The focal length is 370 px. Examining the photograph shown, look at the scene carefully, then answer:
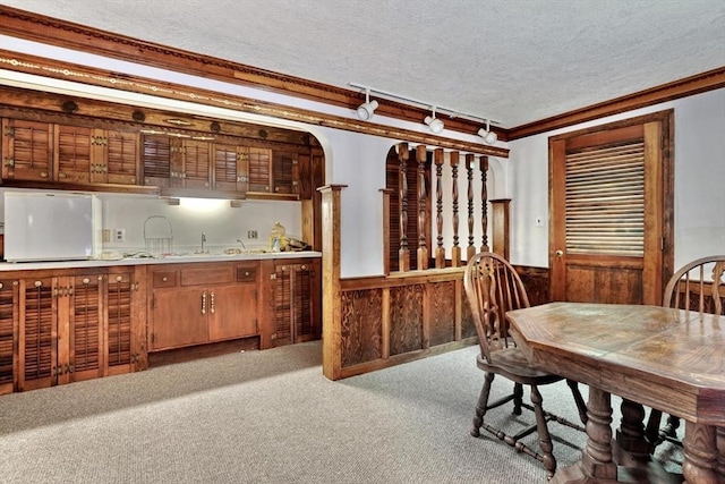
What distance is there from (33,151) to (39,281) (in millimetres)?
1088

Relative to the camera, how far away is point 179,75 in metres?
2.40

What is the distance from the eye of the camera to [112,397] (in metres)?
2.65

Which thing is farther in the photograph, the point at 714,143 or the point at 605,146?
the point at 605,146

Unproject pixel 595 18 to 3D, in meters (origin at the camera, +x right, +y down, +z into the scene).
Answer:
(1.25, -1.20, 1.98)

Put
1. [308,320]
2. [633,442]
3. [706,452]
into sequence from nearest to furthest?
1. [706,452]
2. [633,442]
3. [308,320]

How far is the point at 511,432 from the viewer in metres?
2.12

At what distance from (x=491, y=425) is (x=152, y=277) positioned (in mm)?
2941

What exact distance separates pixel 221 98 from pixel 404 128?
1.59 metres

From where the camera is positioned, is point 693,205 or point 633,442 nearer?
point 633,442

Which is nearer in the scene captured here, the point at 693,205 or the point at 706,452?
the point at 706,452

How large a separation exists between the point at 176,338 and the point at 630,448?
340 centimetres

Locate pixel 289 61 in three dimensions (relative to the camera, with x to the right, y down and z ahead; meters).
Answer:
(-0.49, -1.22, 2.49)

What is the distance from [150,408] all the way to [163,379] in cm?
58

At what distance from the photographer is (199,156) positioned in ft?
12.3

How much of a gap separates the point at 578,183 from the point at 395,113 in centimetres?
189

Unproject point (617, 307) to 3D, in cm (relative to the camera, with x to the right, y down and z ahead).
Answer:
(138, 36, 199)

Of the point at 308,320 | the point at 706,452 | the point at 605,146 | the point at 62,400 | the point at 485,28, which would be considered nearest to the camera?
the point at 706,452

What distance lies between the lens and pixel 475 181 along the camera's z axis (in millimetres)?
4488

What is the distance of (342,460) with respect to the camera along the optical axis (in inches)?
74.2

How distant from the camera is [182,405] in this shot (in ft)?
8.25

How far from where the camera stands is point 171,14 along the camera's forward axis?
1922mm

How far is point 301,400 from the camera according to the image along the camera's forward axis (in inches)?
102
